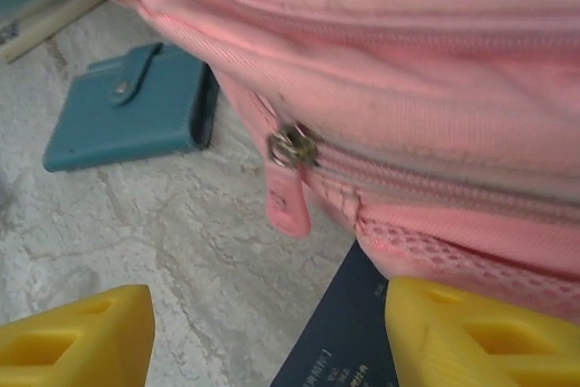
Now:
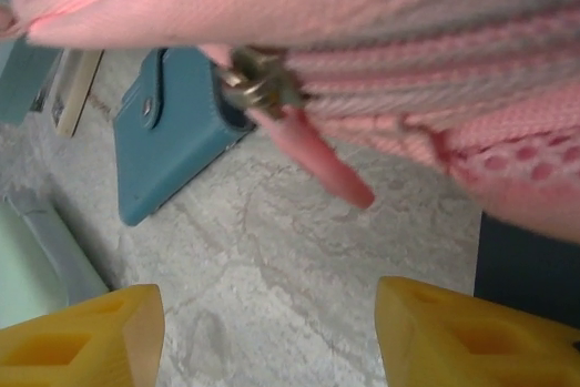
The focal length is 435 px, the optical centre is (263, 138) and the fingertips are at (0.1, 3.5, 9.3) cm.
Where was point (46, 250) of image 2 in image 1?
out of view
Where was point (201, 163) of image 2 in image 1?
[146, 153]
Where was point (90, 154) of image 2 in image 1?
[22, 89]
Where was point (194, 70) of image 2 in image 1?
[180, 84]
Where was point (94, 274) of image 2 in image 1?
out of view
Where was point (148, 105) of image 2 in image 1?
[122, 87]
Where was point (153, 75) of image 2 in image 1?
[139, 67]
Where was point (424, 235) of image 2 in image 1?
[293, 272]
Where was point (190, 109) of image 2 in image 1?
[162, 110]
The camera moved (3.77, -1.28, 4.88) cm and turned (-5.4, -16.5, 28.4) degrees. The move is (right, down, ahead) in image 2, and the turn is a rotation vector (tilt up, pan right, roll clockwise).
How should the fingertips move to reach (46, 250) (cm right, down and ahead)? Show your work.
Match in image 1: out of view, so can't triangulate
Estimated depth ≈ 28.2 cm
Right of the camera = (x - centre x) * depth / focal length = (46 - 263) * 28.2 / 435 = -14.1 cm
Down from the camera = (y - centre y) * depth / focal length = (250 - 138) * 28.2 / 435 = 7.3 cm
From the fingertips = (right, down, depth) - fingertips = (-14.1, 7.3, 28.2) - (0.1, 3.5, 9.3) = (-14.2, 3.8, 18.9) cm
Would the fingertips close on that exact spot? no
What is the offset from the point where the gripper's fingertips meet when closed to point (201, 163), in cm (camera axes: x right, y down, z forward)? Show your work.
Match in image 1: (146, 153)
Lens distortion: small
With the camera's turn undone = (146, 153) rotated by (5.4, 16.5, -28.4) degrees = (280, 136)
Shift in x = 280 - 201 = 79 px
Pixels from centre = 280 - 263 = 17 px
Depth = (focal length * move right - pixels from centre * move ahead) / shift = (435 * 3.77 - 17 * 4.88) / 79 = (1639.95 - 82.96) / 79 = 1556.99 / 79 = 19.7 cm
Right of the camera = (x - centre x) * depth / focal length = (201 - 263) * 19.7 / 435 = -2.8 cm
Down from the camera = (y - centre y) * depth / focal length = (163 - 138) * 19.7 / 435 = 1.1 cm
From the fingertips = (right, down, depth) - fingertips = (-2.8, 1.1, 19.7) - (0.1, 3.5, 9.3) = (-2.9, -2.4, 10.4) cm
Would the fingertips close on that exact spot? no
